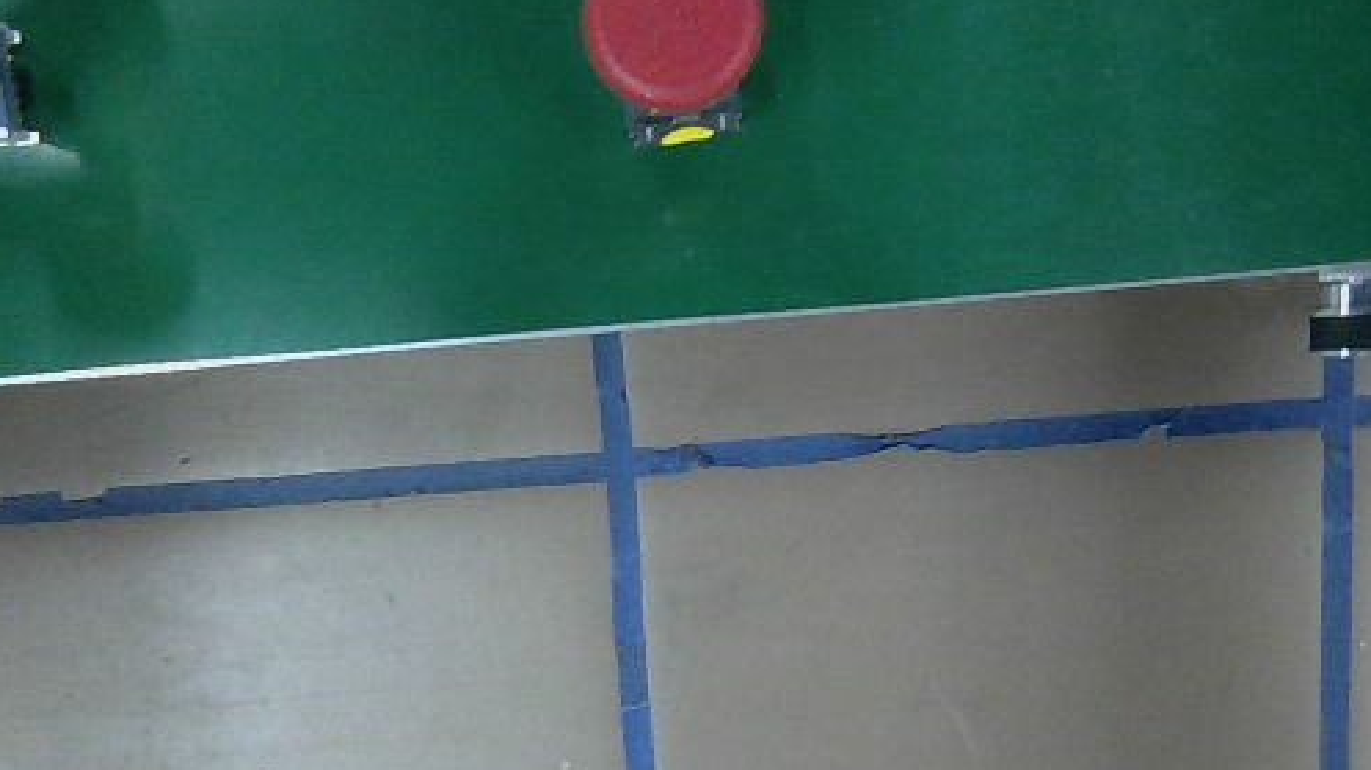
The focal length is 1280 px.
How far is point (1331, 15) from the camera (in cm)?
33.7
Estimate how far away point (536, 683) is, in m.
0.45
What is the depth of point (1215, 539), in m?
0.43
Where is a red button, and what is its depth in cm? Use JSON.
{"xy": [674, 1], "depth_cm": 29.6}
